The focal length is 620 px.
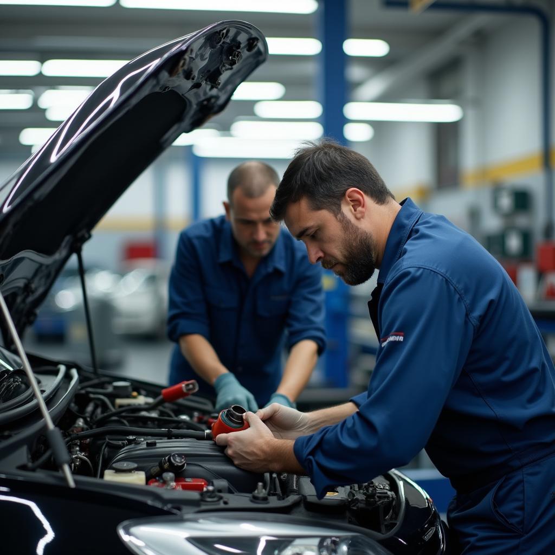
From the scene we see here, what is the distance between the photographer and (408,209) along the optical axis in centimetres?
139

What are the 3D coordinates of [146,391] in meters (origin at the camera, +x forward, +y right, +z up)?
(2.17, -0.46, -0.39)

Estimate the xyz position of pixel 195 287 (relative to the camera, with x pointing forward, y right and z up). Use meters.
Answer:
(2.33, -0.31, -0.04)

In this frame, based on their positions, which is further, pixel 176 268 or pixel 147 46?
pixel 147 46

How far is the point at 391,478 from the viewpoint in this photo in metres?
1.58

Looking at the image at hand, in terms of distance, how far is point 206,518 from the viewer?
107 cm

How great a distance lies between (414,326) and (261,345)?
1318 millimetres

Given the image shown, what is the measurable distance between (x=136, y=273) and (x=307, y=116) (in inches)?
162

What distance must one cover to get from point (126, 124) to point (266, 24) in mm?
7161

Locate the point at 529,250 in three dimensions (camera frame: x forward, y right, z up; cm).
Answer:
(745, 302, 33)

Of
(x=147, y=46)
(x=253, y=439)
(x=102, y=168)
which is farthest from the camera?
(x=147, y=46)

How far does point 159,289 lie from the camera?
10375 mm

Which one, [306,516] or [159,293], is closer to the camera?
[306,516]

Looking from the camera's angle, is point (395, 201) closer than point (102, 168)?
Yes

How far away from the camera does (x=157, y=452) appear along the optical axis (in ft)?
4.51

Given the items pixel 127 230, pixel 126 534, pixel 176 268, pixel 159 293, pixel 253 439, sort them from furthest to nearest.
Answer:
pixel 127 230 → pixel 159 293 → pixel 176 268 → pixel 253 439 → pixel 126 534

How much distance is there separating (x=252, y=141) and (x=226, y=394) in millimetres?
10480

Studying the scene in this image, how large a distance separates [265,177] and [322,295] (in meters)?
0.59

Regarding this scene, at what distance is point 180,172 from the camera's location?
17.6 meters

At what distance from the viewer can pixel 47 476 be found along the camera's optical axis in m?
1.10

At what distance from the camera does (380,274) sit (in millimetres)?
1405

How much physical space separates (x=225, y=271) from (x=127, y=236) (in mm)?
16603

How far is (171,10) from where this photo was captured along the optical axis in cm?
769
